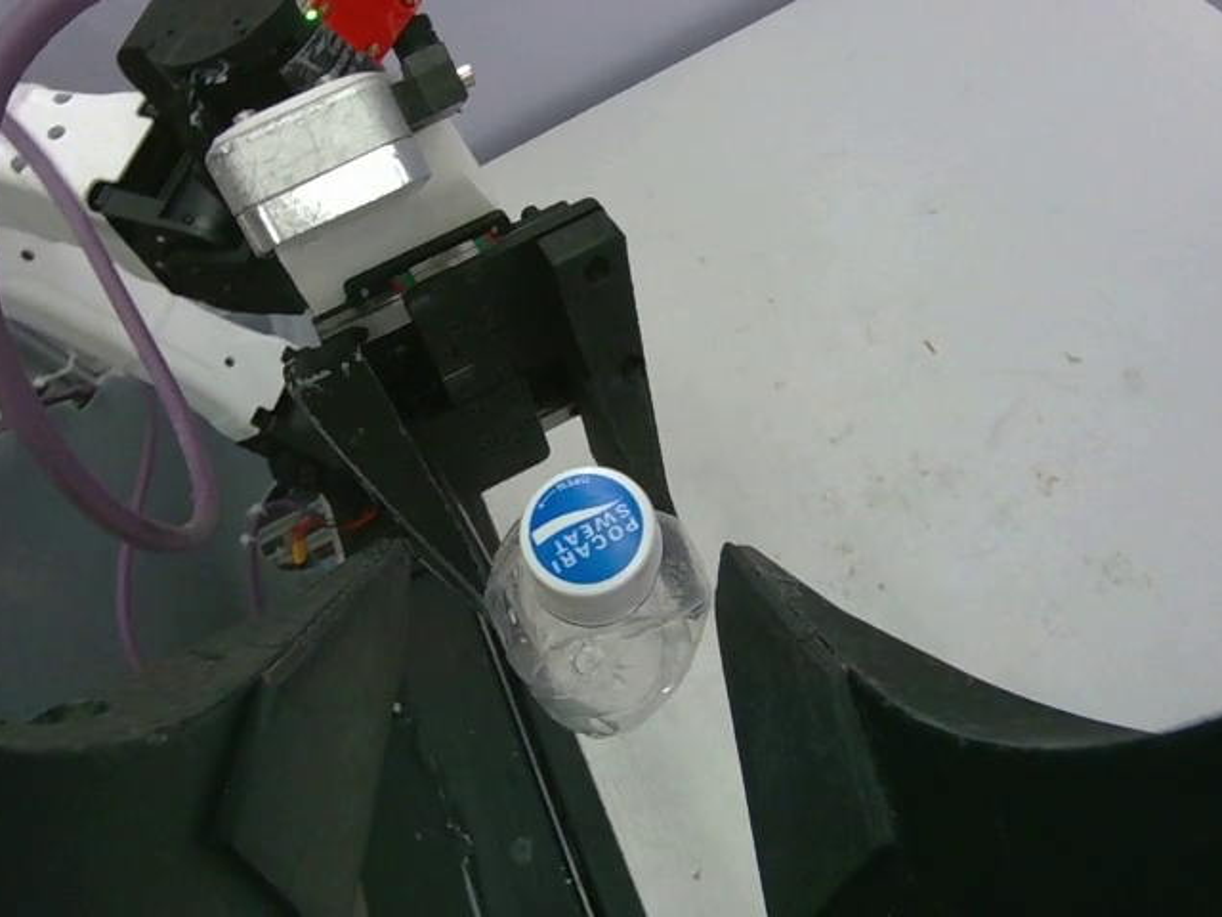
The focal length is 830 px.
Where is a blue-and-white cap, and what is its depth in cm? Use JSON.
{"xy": [590, 530], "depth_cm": 17.3}
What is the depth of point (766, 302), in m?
0.655
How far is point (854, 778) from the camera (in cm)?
7.5
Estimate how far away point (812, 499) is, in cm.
57.6
